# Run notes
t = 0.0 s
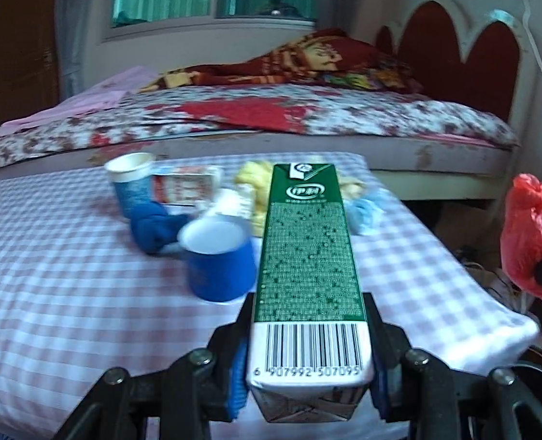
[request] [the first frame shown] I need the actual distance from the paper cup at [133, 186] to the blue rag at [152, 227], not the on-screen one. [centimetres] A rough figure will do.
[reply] Just about 9 cm.
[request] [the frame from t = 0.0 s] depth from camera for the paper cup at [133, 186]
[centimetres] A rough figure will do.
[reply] Looks like 36 cm.
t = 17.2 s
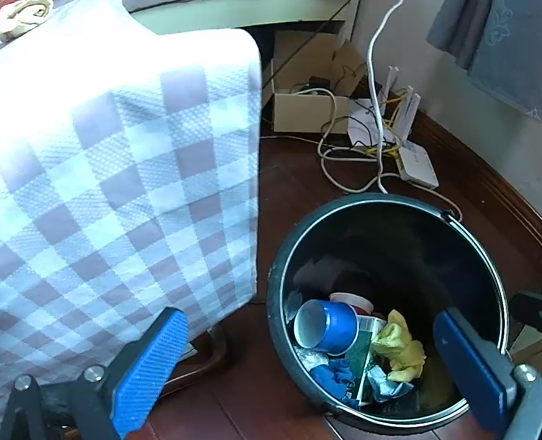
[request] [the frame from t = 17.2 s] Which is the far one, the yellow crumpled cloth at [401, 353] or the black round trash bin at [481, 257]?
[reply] The farther one is the yellow crumpled cloth.
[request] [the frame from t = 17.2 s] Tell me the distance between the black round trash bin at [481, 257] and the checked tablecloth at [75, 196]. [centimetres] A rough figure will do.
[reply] They're about 34 cm apart.
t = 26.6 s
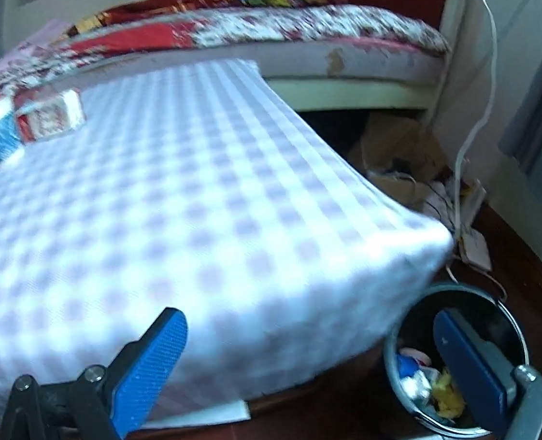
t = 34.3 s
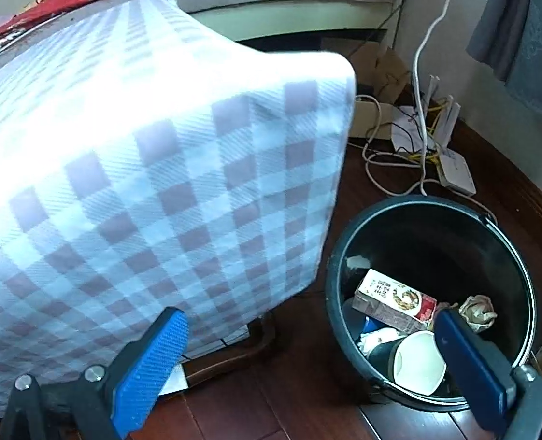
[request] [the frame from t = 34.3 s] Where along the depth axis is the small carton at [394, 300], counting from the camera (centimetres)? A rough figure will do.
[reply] Close to 35 cm.
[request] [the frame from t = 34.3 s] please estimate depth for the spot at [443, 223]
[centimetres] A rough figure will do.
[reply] About 32 cm.
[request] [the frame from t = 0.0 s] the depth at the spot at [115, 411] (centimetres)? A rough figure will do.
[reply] Maybe 6 cm.
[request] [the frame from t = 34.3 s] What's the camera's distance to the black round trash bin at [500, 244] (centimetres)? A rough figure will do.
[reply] Around 27 cm.
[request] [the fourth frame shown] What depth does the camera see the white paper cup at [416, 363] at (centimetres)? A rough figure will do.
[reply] About 24 cm from the camera.
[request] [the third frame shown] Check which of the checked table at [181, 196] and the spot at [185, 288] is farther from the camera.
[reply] The more distant is the checked table at [181, 196].
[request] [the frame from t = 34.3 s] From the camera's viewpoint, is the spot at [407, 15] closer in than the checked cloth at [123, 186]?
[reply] No
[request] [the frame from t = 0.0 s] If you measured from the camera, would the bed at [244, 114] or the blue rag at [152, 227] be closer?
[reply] The blue rag, it seems.
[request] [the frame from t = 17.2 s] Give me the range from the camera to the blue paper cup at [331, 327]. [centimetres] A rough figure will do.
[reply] Estimated at 35 cm.
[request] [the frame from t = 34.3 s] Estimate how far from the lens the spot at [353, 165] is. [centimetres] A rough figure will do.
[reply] The camera is 70 cm from the spot at [353, 165].
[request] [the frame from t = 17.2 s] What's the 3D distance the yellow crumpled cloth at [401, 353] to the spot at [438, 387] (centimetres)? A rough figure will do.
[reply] My estimate is 8 cm.
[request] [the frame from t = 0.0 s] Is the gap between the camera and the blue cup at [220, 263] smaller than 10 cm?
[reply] No
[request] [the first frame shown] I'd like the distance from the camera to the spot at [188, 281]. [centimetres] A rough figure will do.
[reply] Its depth is about 28 cm.
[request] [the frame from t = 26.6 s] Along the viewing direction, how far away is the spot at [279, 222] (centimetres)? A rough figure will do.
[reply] Depth: 19 cm.
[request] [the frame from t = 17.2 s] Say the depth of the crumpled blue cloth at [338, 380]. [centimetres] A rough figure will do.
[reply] Roughly 31 cm from the viewpoint.
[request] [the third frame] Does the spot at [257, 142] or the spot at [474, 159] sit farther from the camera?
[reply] The more distant is the spot at [474, 159].
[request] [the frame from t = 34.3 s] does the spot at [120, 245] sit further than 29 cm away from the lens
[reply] No
